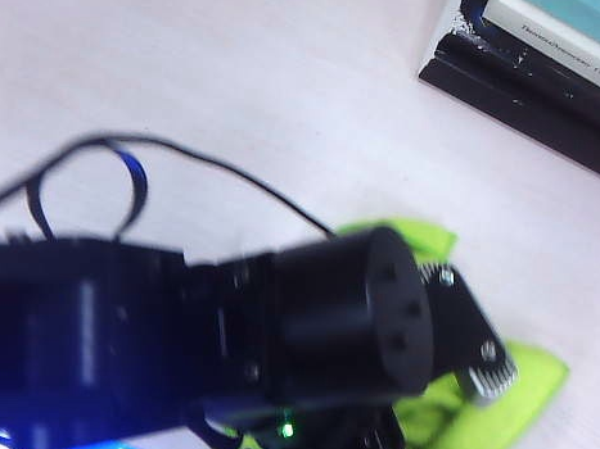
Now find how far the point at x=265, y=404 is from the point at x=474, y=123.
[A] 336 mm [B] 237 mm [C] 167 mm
[A]
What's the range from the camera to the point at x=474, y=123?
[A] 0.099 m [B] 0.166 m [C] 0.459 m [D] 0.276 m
[C]
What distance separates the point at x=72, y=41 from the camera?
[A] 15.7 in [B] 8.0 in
[A]
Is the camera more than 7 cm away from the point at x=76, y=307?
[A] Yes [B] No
[A]
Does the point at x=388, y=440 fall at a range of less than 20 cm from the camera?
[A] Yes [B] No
[B]
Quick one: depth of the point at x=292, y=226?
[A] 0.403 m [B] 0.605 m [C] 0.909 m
[A]
